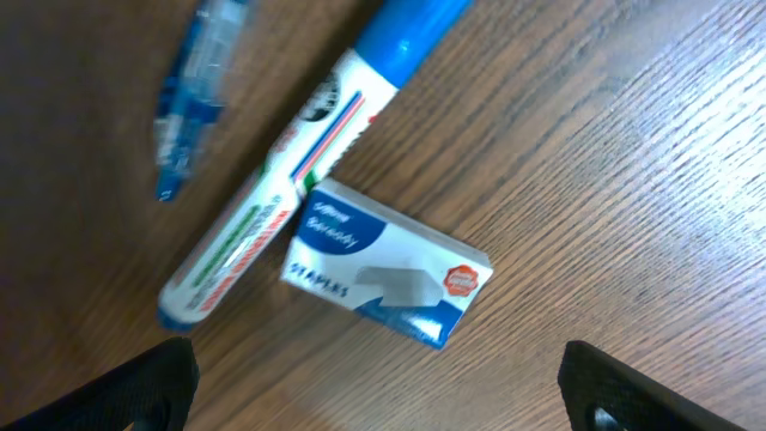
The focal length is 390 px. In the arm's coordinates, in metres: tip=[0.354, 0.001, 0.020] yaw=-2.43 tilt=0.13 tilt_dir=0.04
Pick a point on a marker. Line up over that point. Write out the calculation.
Marker: at (411, 24)
Going straight down, the gripper lands at: (385, 318)
Offset right in the picture ≈ 0.006 m
Offset up in the picture ≈ 0.076 m
Picture right, in the arm's axes = (cos(yaw), sin(yaw)) = (cos(-2.43), sin(-2.43)) = (-0.757, -0.653)
Picture up, in the arm's axes = (-sin(yaw), cos(yaw)) = (0.653, -0.757)
Move = offset right × picture right + offset up × picture up = 0.006 × (-0.757, -0.653) + 0.076 × (0.653, -0.757) = (0.045, -0.061) m
New position = tip + move = (0.354, 0.001) + (0.045, -0.061) = (0.399, -0.060) m
Length of the move = √(0.045² + (-0.061)²) = 0.076 m
Already lined up (within 0.02 m)? 0.076 ≥ 0.02, so no
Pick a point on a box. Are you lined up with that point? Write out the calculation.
Box: at (371, 261)
Going straight down, the gripper lands at: (385, 318)
Offset right in the picture ≈ -0.003 m
Offset up in the picture ≈ 0.017 m
Picture right, in the arm's axes = (cos(yaw), sin(yaw)) = (cos(-2.43), sin(-2.43)) = (-0.757, -0.653)
Picture up, in the arm's axes = (-sin(yaw), cos(yaw)) = (0.653, -0.757)
Move = offset right × picture right + offset up × picture up = -0.003 × (-0.757, -0.653) + 0.017 × (0.653, -0.757) = (0.013, -0.011) m
New position = tip + move = (0.354, 0.001) + (0.013, -0.011) = (0.367, -0.010) m
Length of the move = √(0.013² + (-0.011)²) = 0.017 m
Lined up (within 0.02 m)? 0.017 < 0.02, so yes
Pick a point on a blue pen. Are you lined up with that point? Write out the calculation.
Blue pen: at (189, 107)
Going straight down, the gripper lands at: (385, 318)
Offset right in the picture ≈ -0.052 m
Offset up in the picture ≈ 0.057 m
Picture right, in the arm's axes = (cos(yaw), sin(yaw)) = (cos(-2.43), sin(-2.43)) = (-0.757, -0.653)
Picture up, in the arm's axes = (-sin(yaw), cos(yaw)) = (0.653, -0.757)
Move = offset right × picture right + offset up × picture up = -0.052 × (-0.757, -0.653) + 0.057 × (0.653, -0.757) = (0.077, -0.009) m
New position = tip + move = (0.354, 0.001) + (0.077, -0.009) = (0.431, -0.008) m
Length of the move = √(0.077² + (-0.009)²) = 0.078 m
Lined up (within 0.02 m)? 0.078 ≥ 0.02, so no
